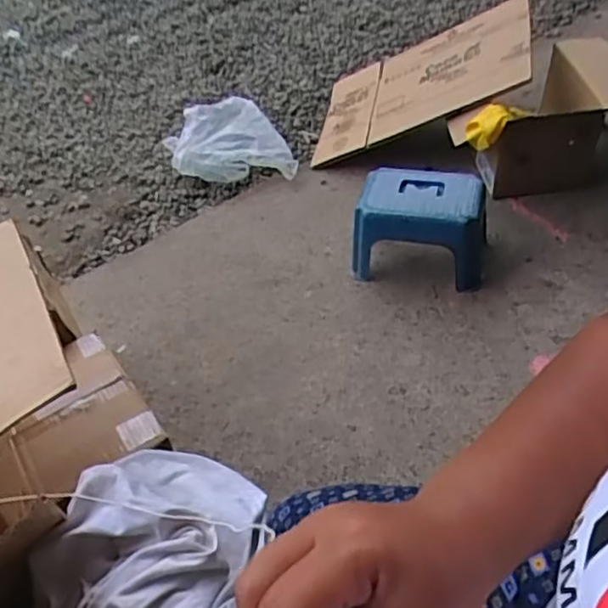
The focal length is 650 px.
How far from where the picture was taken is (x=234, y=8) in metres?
2.611

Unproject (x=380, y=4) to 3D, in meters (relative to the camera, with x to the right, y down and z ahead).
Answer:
(0.305, -1.188, 2.581)

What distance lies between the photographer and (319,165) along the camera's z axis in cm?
182.6

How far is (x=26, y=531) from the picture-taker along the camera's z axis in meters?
0.554

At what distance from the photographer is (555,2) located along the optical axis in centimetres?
248.0

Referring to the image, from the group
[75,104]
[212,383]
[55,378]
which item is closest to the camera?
[55,378]

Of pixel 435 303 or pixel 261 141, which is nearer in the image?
pixel 435 303

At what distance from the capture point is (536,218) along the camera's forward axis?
1591mm

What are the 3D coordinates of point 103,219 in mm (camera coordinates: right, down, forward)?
(-551, -232, 1785)

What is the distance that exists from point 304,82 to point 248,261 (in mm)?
864

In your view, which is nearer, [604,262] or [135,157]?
[604,262]

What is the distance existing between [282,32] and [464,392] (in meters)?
1.671

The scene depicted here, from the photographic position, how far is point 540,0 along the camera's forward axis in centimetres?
247.3

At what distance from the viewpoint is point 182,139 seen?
6.173 feet

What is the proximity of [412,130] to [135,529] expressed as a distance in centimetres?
135.1

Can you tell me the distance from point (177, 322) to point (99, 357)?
466 mm

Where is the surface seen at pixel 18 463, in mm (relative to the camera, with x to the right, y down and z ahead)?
(-398, 222, 906)

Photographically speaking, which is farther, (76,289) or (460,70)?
(460,70)

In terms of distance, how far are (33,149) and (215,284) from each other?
0.884 m

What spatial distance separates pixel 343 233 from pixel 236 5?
146.9 centimetres

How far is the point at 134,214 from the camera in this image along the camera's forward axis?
1.786 m

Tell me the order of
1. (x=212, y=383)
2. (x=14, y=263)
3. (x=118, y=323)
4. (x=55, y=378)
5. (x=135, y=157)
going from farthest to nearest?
(x=135, y=157) > (x=118, y=323) > (x=212, y=383) > (x=14, y=263) > (x=55, y=378)

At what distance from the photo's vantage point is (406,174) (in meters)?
1.474
